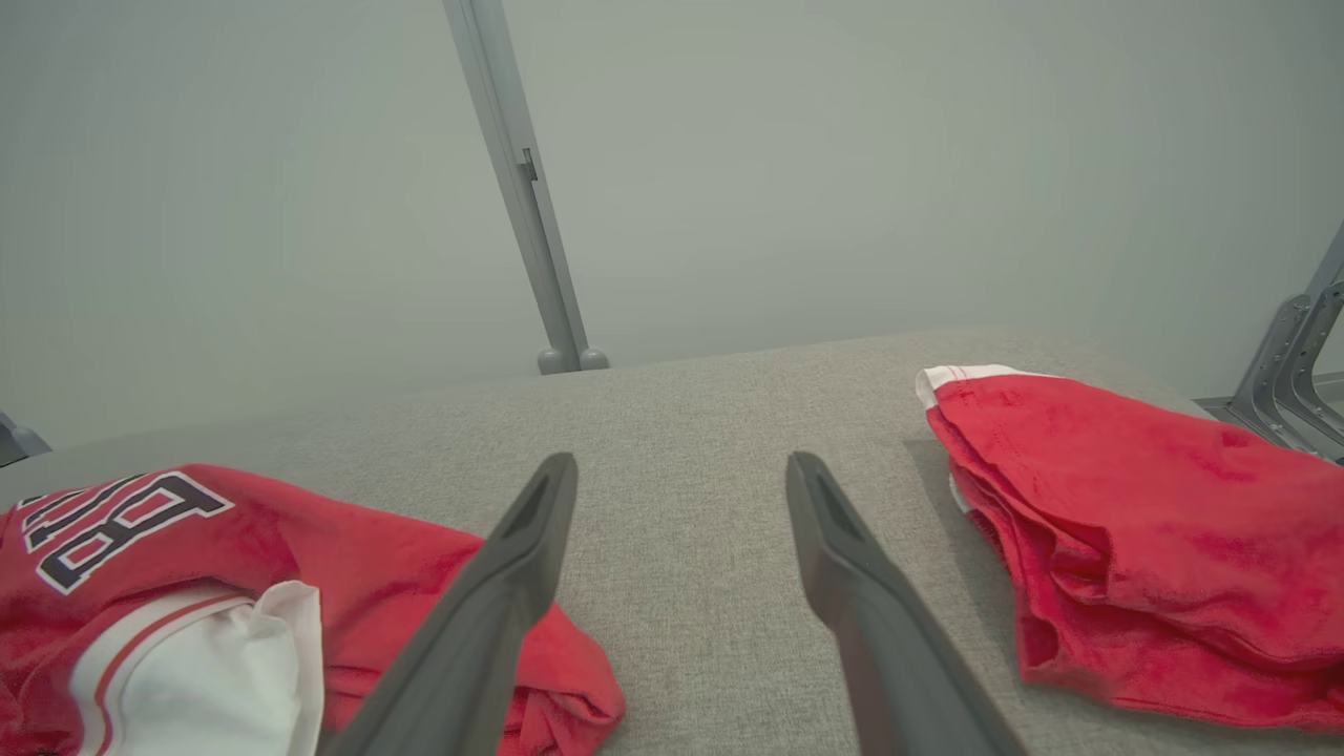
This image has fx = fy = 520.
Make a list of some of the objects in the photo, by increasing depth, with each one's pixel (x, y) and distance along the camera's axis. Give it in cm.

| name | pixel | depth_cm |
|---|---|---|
| folded red towel | [1157, 560] | 15.8 |
| folded red towel | [158, 506] | 19.9 |

